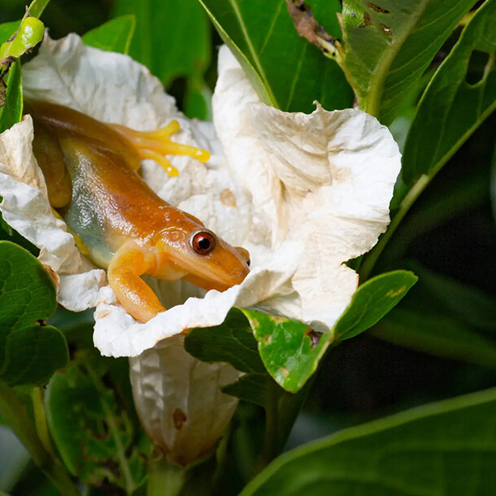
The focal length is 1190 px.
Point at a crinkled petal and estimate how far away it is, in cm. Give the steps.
Position in the image: (307, 189)
Endpoints: (224, 47), (349, 299)
Apparent span = √((349 − 224)² + (299 − 47)²) = 281 px
True span ≈ 3.6 cm
Distance from the camera = focal length × true span / apparent span = 1190 × 3.6 / 281 = 15.2 cm
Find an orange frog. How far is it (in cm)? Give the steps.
Position in the image: (127, 206)
Endpoints: (31, 100), (219, 290)
Apparent span = √((219 − 31)² + (290 − 100)²) = 267 px
True span ≈ 3.7 cm
Distance from the camera = focal length × true span / apparent span = 1190 × 3.7 / 267 = 16.5 cm
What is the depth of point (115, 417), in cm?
19.0
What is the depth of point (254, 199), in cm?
16.8
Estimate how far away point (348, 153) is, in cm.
15.2
